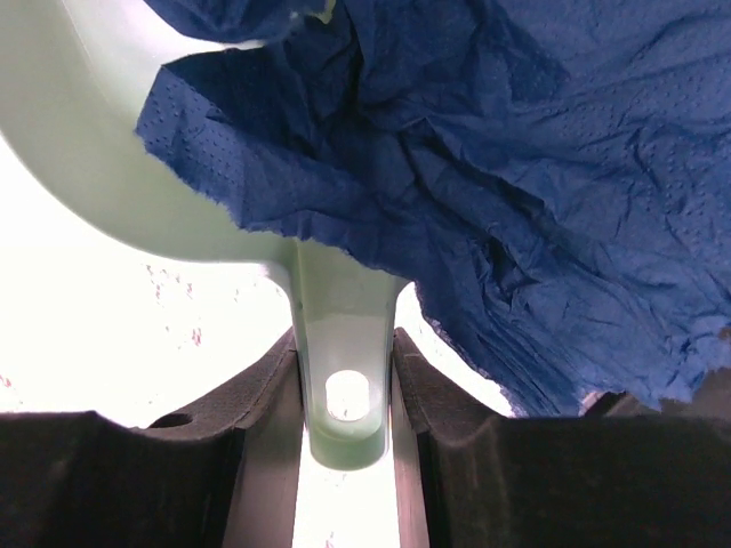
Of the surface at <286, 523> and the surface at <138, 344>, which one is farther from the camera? The surface at <138, 344> is the more distant one.
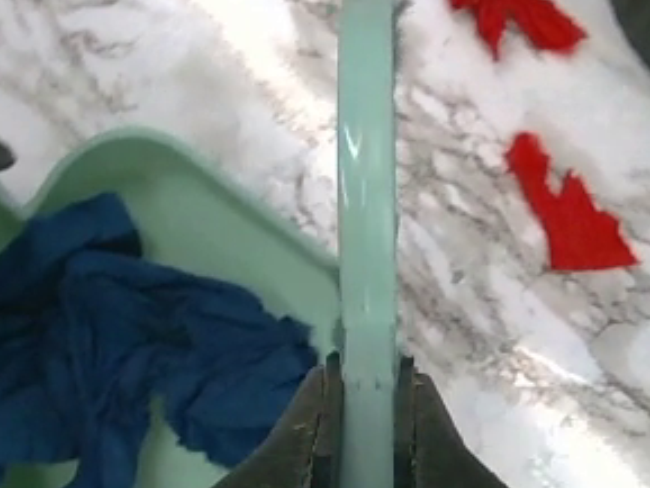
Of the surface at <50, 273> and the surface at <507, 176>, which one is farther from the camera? The surface at <507, 176> is the more distant one.
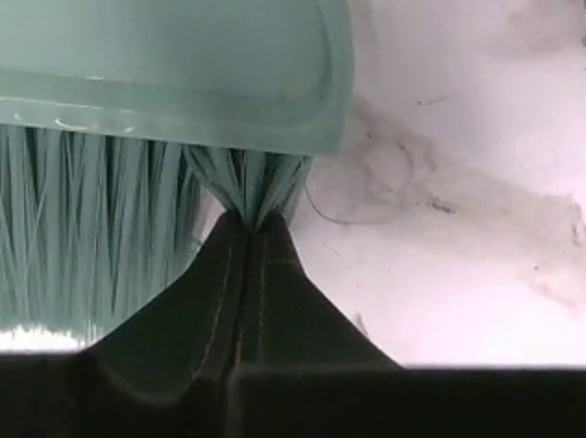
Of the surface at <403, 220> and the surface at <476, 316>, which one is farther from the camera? The surface at <476, 316> is the more distant one.
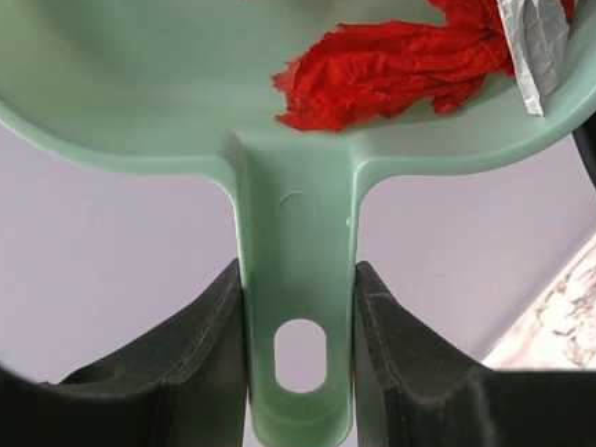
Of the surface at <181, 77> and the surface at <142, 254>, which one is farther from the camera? The surface at <142, 254> is the more distant one.
